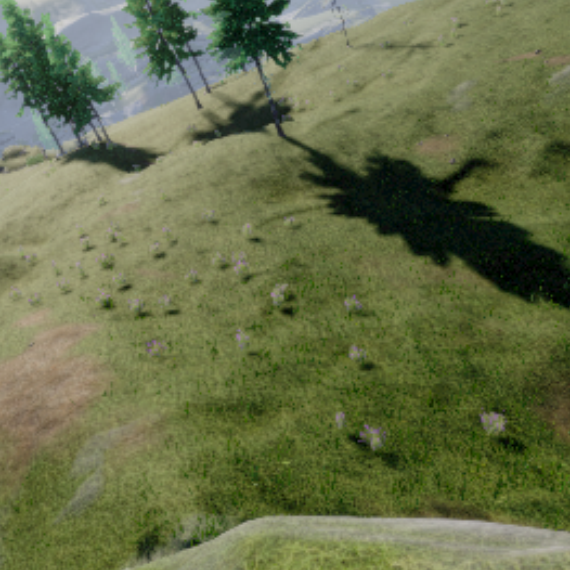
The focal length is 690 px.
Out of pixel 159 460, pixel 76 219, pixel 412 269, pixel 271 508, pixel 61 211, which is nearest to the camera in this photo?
pixel 271 508

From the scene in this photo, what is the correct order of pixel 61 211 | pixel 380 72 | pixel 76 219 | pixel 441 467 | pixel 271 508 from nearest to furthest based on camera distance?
pixel 271 508, pixel 441 467, pixel 76 219, pixel 61 211, pixel 380 72

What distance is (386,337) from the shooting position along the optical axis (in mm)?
24040

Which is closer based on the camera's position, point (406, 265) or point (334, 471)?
point (334, 471)

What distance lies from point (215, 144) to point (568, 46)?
1892 centimetres

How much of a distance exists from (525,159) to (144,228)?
17.7 metres

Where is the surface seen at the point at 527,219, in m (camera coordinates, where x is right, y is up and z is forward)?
(9.01, 2.54, 29.61)

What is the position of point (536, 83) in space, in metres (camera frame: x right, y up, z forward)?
(11.69, 9.83, 37.10)

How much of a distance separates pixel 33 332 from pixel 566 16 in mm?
33353

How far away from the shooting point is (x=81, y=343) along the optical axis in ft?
79.5

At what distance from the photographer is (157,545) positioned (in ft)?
48.0

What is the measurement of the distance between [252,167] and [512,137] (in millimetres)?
12428

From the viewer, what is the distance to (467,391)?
21546 mm

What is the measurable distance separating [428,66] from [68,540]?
36.2m

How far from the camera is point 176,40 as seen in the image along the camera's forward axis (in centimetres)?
5187

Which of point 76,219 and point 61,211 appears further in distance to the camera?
point 61,211

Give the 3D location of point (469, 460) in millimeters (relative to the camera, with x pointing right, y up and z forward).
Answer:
(4417, -4446, 19003)

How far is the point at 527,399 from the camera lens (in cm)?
2082

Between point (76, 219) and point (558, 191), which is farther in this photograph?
point (76, 219)

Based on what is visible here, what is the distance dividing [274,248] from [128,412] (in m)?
12.7

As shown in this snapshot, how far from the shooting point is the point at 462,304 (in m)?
25.4

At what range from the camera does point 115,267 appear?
31.3 meters

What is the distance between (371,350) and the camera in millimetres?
23444
